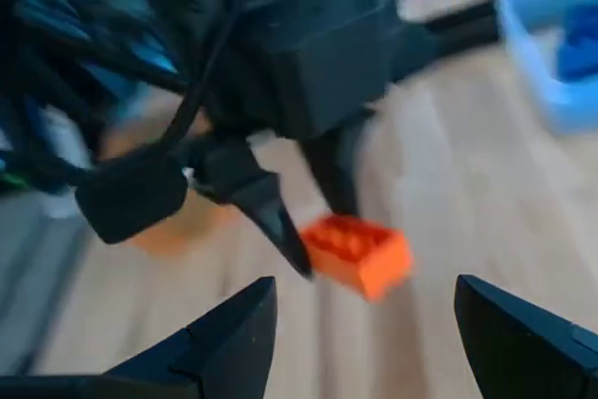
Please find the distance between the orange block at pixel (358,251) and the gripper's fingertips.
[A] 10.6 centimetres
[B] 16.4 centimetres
[A] 10.6 centimetres
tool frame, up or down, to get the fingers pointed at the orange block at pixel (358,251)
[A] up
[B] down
[B] down
